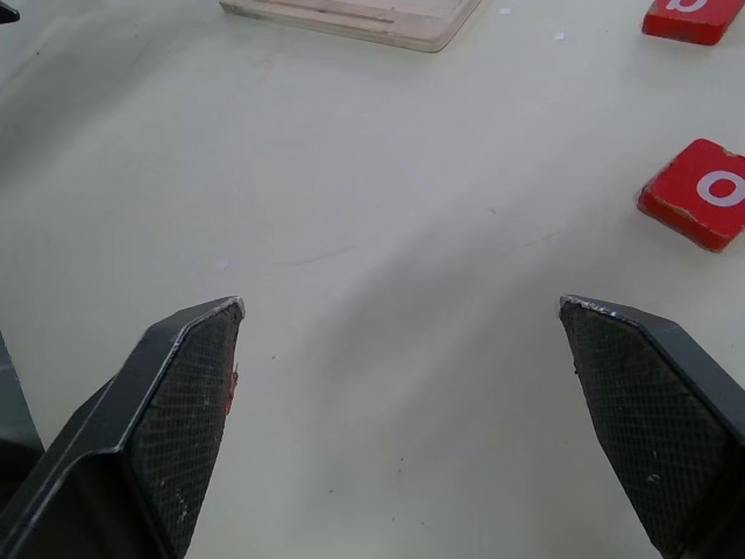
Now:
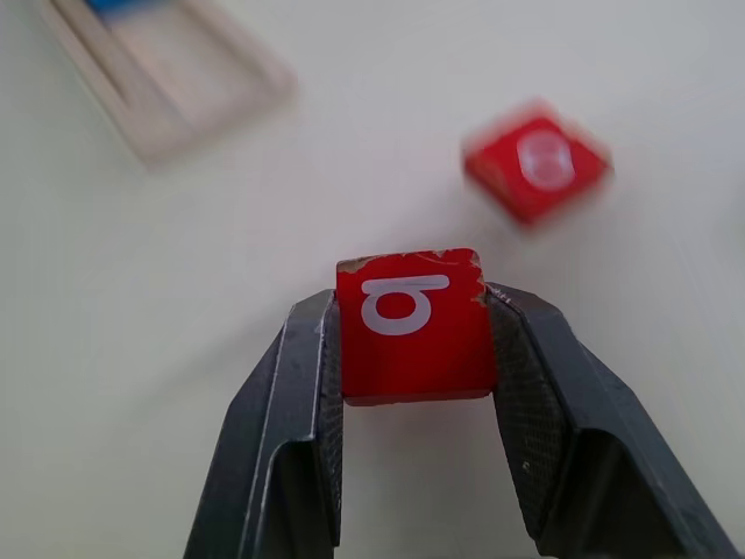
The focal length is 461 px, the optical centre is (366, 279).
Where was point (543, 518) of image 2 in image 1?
on the gripper
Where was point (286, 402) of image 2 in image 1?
on the gripper
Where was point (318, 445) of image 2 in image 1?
on the gripper
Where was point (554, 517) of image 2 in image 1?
on the gripper
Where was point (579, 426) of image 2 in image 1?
on the gripper
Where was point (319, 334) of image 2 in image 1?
on the gripper
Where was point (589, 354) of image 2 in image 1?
on the gripper
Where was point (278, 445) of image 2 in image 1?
on the gripper
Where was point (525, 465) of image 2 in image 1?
on the gripper
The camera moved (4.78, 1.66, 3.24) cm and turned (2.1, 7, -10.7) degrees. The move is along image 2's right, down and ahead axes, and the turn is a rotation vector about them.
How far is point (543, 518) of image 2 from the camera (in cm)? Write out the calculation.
In image 1: it moves with the camera, so can't triangulate
Depth ≈ 6.7 cm
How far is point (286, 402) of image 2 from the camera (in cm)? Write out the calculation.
In image 1: it moves with the camera, so can't triangulate
Depth ≈ 6.4 cm
